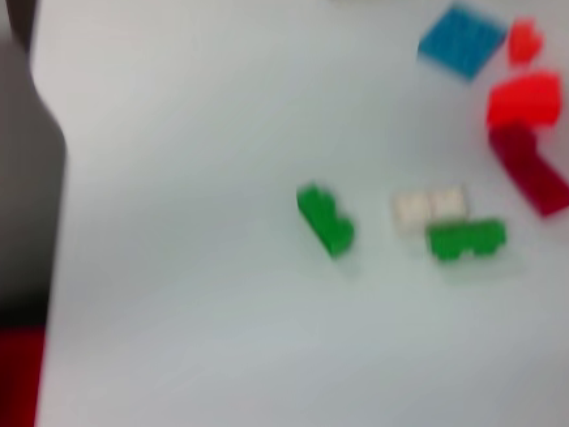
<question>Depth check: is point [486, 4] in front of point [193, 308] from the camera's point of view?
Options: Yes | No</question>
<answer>No</answer>
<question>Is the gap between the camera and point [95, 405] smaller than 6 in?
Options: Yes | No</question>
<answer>No</answer>
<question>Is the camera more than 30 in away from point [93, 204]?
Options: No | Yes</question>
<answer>No</answer>
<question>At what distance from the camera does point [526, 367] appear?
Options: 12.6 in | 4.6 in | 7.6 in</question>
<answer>12.6 in</answer>
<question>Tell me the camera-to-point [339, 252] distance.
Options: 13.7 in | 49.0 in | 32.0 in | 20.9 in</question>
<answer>13.7 in</answer>
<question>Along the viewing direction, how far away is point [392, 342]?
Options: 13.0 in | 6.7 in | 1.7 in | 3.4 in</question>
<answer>13.0 in</answer>
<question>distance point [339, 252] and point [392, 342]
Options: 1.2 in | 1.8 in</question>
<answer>1.8 in</answer>
